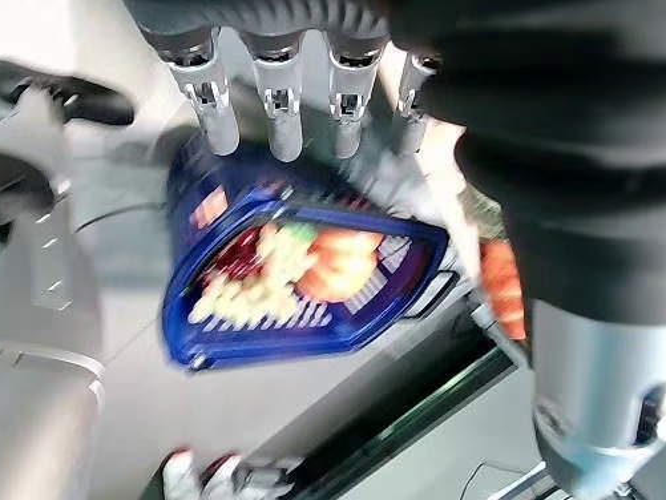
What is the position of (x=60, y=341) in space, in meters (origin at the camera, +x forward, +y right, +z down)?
(0.296, -0.197, 0.066)

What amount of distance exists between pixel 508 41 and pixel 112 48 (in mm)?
769

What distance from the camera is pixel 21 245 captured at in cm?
34.3

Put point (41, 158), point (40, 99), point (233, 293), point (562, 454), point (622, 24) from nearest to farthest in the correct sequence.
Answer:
1. point (622, 24)
2. point (562, 454)
3. point (41, 158)
4. point (40, 99)
5. point (233, 293)

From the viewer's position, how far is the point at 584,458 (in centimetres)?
8.3

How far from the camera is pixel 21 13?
1.911ft

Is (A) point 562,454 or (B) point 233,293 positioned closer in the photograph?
(A) point 562,454

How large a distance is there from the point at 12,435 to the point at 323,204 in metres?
0.38

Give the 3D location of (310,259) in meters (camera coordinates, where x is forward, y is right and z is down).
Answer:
(0.768, -0.042, 0.019)

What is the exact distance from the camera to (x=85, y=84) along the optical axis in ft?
2.02

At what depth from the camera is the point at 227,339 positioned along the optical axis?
0.67 metres

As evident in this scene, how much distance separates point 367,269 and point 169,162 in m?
0.45

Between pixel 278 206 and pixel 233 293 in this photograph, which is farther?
pixel 233 293

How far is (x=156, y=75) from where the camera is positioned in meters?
0.71

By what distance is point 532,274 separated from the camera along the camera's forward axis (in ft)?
0.25

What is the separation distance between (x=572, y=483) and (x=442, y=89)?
0.09 metres

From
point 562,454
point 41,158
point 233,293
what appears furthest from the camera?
point 233,293

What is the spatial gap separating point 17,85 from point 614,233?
737 millimetres

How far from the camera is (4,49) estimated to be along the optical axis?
1.955 ft

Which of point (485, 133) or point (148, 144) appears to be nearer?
point (485, 133)

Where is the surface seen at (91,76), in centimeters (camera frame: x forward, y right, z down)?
(66.8, -39.5, -28.3)

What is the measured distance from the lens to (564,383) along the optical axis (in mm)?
79

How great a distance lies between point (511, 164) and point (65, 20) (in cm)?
76.6
